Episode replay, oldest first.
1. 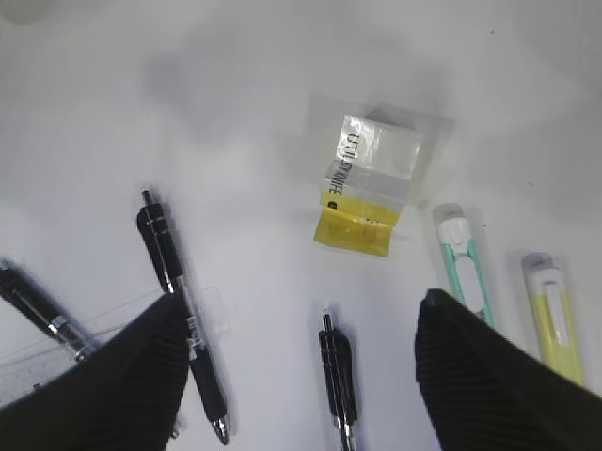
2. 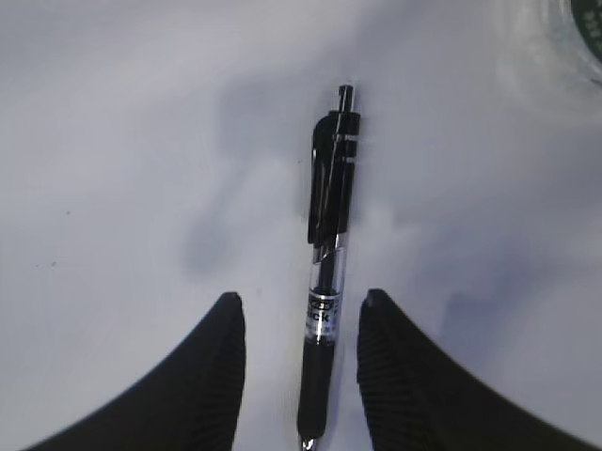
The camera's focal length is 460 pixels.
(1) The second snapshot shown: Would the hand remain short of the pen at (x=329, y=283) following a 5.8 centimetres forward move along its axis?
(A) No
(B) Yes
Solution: (A)
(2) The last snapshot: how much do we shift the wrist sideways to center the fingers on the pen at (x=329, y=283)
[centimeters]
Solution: 1.2 centimetres right
